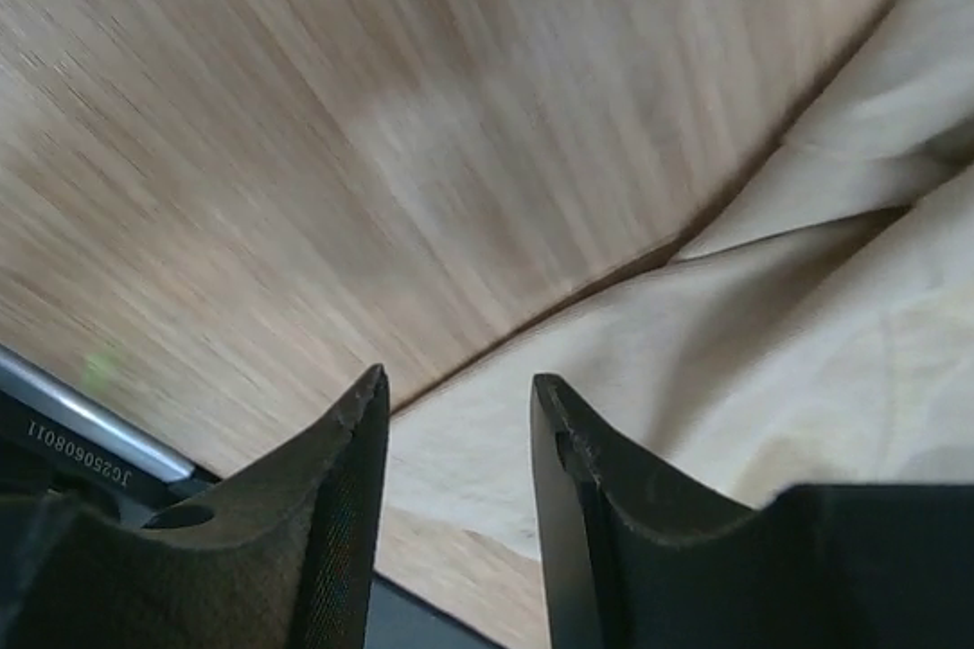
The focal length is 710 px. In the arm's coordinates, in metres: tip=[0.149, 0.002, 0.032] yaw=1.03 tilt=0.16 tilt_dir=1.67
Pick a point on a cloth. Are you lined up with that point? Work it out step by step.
Cloth: pixel (850, 329)
Going straight down, the gripper lands at: (450, 301)
Offset right in the picture ≈ 0.110 m
Offset up in the picture ≈ -0.025 m
Picture right, in the arm's axes = (cos(yaw), sin(yaw)) = (cos(1.03), sin(1.03)) = (0.515, 0.857)
Picture up, in the arm's axes = (-sin(yaw), cos(yaw)) = (-0.857, 0.515)
Move = offset right × picture right + offset up × picture up = 0.110 × (0.515, 0.857) + (-0.025) × (-0.857, 0.515) = (0.078, 0.081) m
New position = tip + move = (0.149, 0.002) + (0.078, 0.081) = (0.227, 0.083) m
Distance to move = √(0.078² + 0.081²) = 0.112 m
Lined up (within 0.02 m)? 0.112 ≥ 0.02, so no
